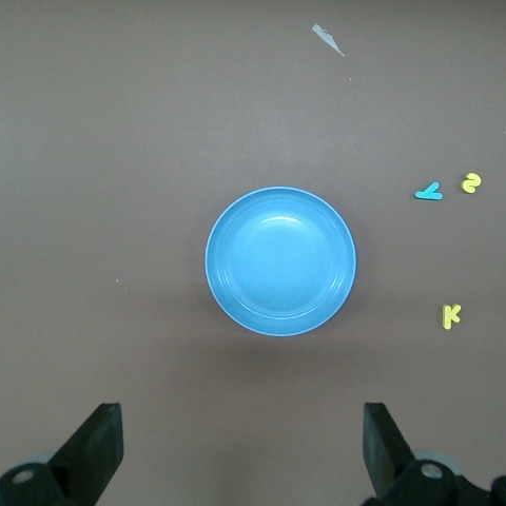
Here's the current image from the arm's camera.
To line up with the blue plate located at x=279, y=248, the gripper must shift right.
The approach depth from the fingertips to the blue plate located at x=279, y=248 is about 39.1 cm.
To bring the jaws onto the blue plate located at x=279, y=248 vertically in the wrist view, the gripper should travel 4.1 cm up.
